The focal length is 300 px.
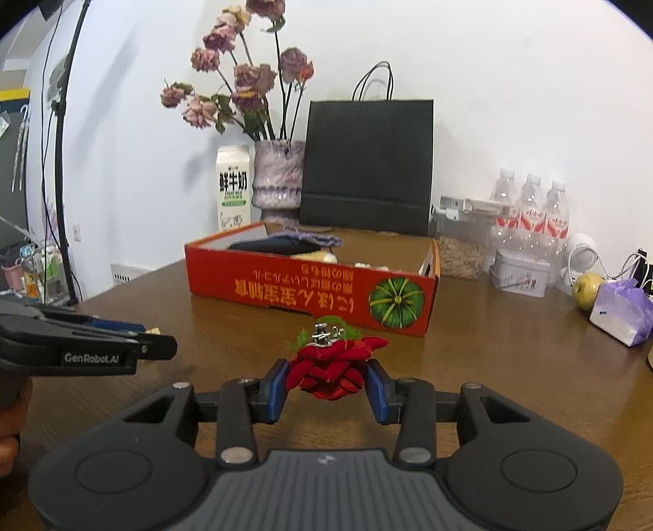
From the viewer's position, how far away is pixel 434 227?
53.1 centimetres

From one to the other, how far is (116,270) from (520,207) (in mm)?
1429

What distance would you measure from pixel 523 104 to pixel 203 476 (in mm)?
745

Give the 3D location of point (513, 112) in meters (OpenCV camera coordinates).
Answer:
(0.395, -0.388, 0.470)

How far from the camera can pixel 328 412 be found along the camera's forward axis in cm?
21.3

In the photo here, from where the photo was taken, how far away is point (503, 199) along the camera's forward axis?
1.751ft

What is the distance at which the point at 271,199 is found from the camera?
0.599 m

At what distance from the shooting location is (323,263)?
12.76 inches

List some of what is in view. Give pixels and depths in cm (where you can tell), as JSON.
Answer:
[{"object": "yellow-green fruit", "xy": [588, 286], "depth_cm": 38.5}, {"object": "tin", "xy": [518, 278], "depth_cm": 46.5}, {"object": "red fabric flower clip", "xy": [333, 368], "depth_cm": 13.0}, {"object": "purple pouch", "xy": [623, 313]}]

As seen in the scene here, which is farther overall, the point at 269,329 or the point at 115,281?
the point at 115,281

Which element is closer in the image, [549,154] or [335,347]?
[335,347]

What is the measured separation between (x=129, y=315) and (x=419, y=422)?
39.3cm

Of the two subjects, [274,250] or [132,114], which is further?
[132,114]

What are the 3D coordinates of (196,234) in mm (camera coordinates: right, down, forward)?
(-408, -186, 867)

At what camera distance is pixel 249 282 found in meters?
0.366

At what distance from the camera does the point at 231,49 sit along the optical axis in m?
0.420

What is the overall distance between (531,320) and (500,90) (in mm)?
489

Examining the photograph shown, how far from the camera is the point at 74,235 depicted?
1.171 meters
